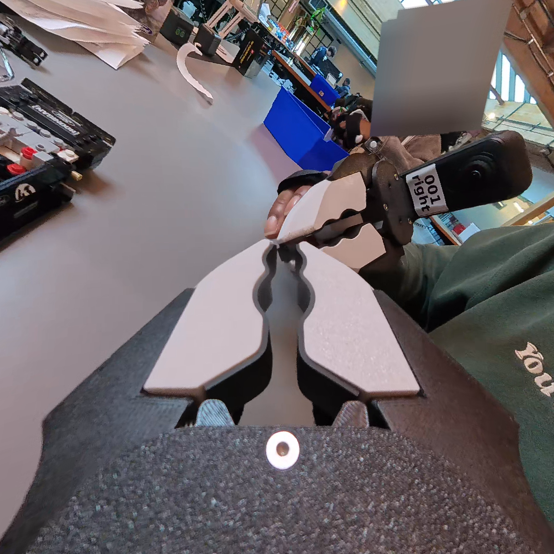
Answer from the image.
range to the point at 281,345	24.4 cm.
depth of the point at 279,160	58.3 cm.
farther object (the point at 229,87 | the point at 21,176)	The point at 229,87.
the point at 92,288 distance to camera	17.0 cm.
the point at 10,241 distance from lens	15.6 cm.
the point at 534,121 distance from lens	454.0 cm.
